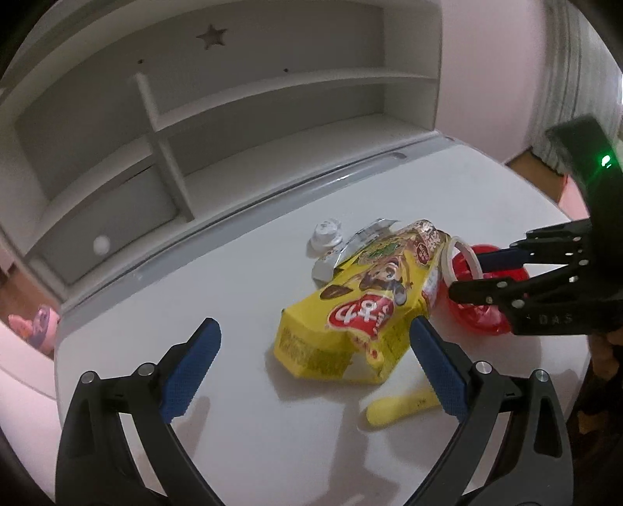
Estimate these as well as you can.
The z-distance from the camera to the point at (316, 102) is 39.3 cm.
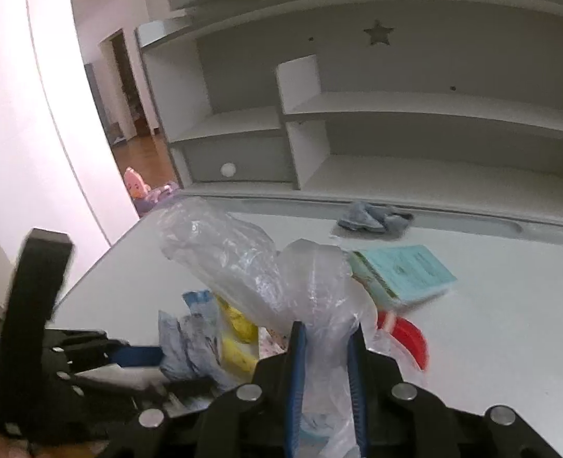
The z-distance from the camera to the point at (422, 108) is 35.4 cm.
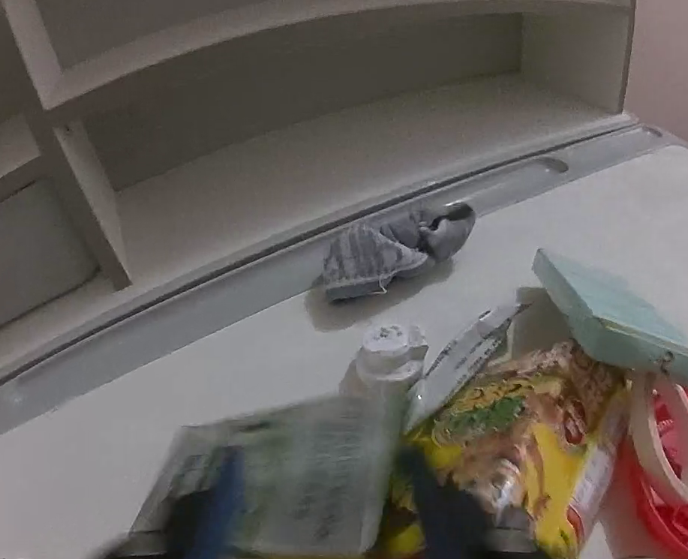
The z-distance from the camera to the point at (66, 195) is 21.5 cm.
